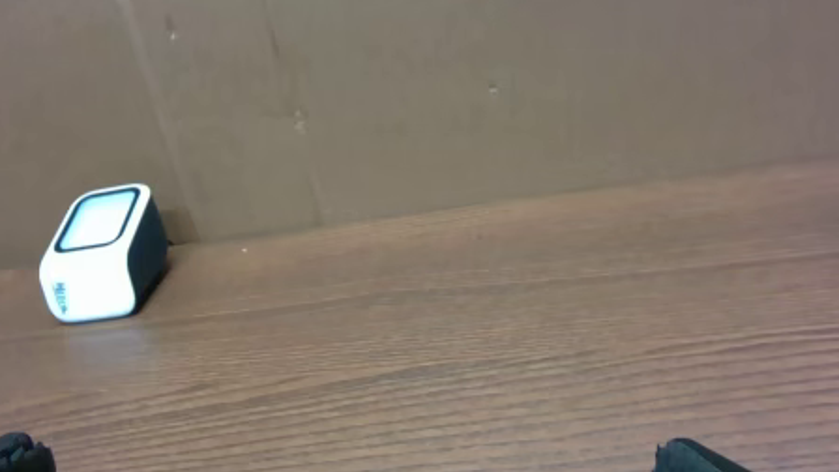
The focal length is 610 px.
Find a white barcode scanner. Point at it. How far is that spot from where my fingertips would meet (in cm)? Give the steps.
Where the fingertips would meet: at (362, 468), depth: about 9.5 cm
White barcode scanner: at (103, 265), depth: about 54.3 cm
Ahead = object depth - fingertip depth = 54.3 - 9.5 = 44.8 cm
Right of the fingertips: about -23.2 cm
Down from the fingertips: about -1.7 cm
Distance = sqrt(ahead^2 + right^2 + down^2) = sqrt(44.8^2 + (-23.2)^2 + (-1.7)^2) = 50.5 cm
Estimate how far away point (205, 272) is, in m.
0.62
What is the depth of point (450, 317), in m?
0.45
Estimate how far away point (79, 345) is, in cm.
53.3
